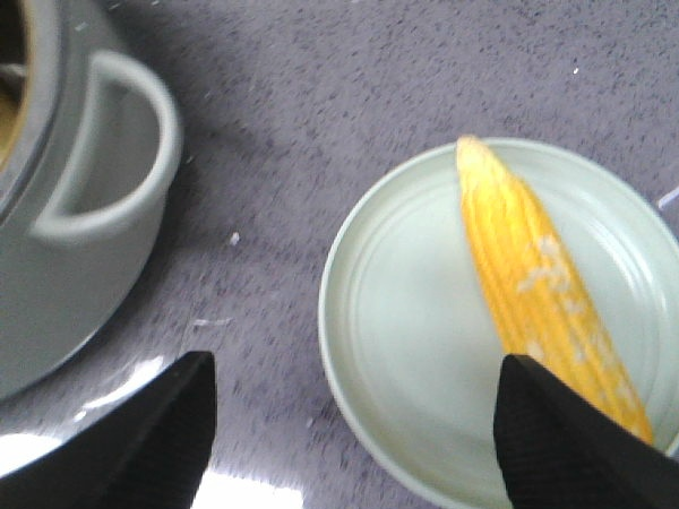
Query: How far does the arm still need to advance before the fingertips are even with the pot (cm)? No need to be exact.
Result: ~10 cm
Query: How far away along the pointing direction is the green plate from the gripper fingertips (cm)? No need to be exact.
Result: ~16 cm
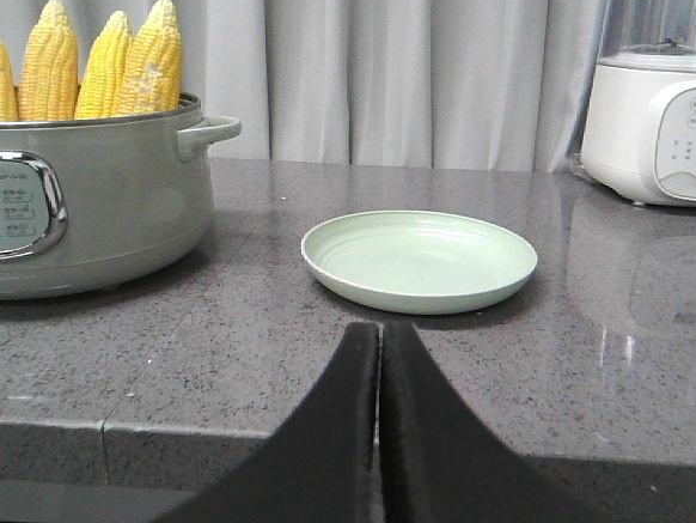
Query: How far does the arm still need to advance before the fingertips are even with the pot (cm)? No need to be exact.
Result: ~29 cm
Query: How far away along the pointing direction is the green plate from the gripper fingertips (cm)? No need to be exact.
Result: ~37 cm
